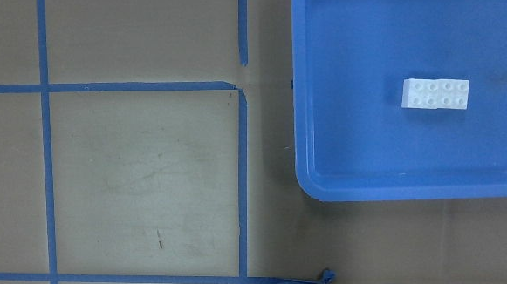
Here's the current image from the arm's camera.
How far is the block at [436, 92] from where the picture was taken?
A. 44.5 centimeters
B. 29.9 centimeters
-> A.
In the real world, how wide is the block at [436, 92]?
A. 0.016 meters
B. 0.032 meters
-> B.
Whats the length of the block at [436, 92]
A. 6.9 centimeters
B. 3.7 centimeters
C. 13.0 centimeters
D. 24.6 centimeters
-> A.
